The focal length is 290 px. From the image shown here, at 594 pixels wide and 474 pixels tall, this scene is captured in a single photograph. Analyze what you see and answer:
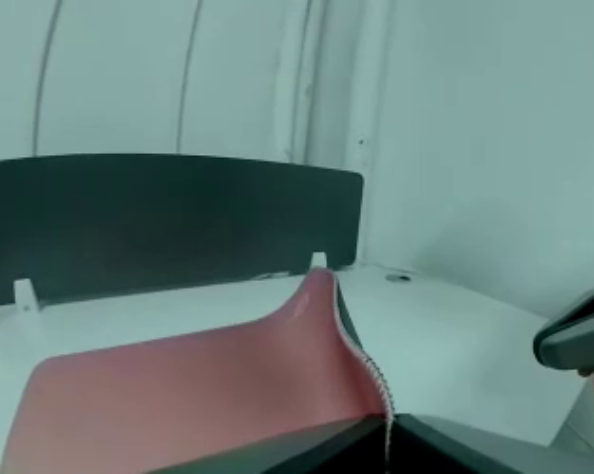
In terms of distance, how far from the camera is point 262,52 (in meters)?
0.677

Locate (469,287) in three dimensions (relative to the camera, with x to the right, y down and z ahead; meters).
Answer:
(0.465, 0.130, 0.672)

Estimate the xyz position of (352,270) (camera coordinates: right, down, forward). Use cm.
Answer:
(14.8, 9.0, 77.3)

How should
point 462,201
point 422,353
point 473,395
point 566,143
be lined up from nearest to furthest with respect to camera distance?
point 473,395 < point 422,353 < point 566,143 < point 462,201

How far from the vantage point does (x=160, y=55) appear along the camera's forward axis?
0.593 metres

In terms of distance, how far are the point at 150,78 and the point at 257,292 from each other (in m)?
0.511

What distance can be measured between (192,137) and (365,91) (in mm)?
441

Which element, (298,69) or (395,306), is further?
(298,69)

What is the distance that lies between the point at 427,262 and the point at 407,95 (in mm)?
556

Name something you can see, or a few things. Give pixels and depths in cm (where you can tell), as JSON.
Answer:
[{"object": "mat", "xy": [152, 391]}, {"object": "dark divider panel", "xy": [162, 224], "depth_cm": 54.6}]

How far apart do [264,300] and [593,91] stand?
0.849m

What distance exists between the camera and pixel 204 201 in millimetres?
572

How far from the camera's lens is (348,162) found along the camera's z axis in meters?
0.747

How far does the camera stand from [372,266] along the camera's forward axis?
2.703ft

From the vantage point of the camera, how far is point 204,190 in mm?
566

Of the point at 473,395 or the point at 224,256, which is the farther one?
the point at 224,256

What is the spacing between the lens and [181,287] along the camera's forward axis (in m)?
0.584

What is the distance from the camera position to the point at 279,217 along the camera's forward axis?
643mm
